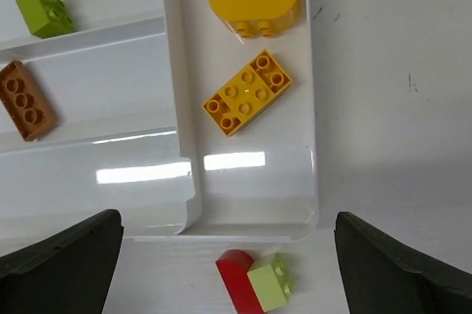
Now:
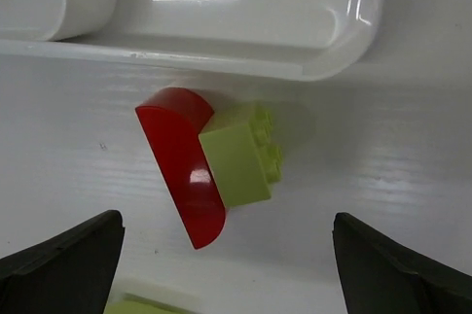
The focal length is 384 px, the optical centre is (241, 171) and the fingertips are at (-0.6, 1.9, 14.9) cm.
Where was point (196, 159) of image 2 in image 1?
[246, 286]
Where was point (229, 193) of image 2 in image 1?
[265, 304]
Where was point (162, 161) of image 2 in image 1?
[229, 289]
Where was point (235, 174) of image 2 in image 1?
[266, 292]
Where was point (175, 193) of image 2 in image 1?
[237, 307]
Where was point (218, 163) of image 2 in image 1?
[258, 287]
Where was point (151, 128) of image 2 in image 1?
[223, 271]
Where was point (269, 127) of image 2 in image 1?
[282, 266]
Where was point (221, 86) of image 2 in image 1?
[256, 247]
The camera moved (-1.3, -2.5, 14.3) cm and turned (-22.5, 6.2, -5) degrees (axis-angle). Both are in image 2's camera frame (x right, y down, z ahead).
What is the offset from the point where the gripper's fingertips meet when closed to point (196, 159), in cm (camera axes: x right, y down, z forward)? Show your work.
Match in image 1: (246, 286)
Lens distortion: small, but there's too little parallax to triangulate reliably
Depth ≈ 14.2 cm
Right of the camera = (x − centre x) × depth ÷ focal length = (196 − 241) × 14.2 ÷ 384 = -1.7 cm
Down from the camera = (y − centre y) × depth ÷ focal length = (159 − 171) × 14.2 ÷ 384 = -0.4 cm
Offset = (right, down, depth) − fingertips = (-1.7, -0.4, 14.2) − (-0.6, 1.9, 14.9) = (-1.1, -2.3, -0.7) cm
Between the fingers? no
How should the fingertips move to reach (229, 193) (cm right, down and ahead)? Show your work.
Match in image 1: (265, 304)
Lens distortion: too large to triangulate
Depth ≈ 14.6 cm
Right of the camera = (x − centre x) × depth ÷ focal length = (229 − 241) × 14.6 ÷ 384 = -0.5 cm
Down from the camera = (y − centre y) × depth ÷ focal length = (193 − 171) × 14.6 ÷ 384 = 0.8 cm
Offset = (right, down, depth) − fingertips = (-0.5, 0.8, 14.6) − (-0.6, 1.9, 14.9) = (0.1, -1.1, -0.3) cm
Between the fingers? maybe
